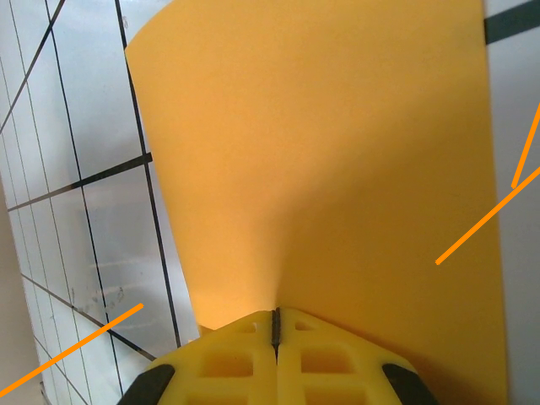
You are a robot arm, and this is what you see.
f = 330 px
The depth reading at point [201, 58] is 100 mm.
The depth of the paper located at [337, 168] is 74 mm.
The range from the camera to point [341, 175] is 74 mm.
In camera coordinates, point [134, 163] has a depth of 151 mm.
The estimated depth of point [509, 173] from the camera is 52 mm.
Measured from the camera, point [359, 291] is 76 mm away.
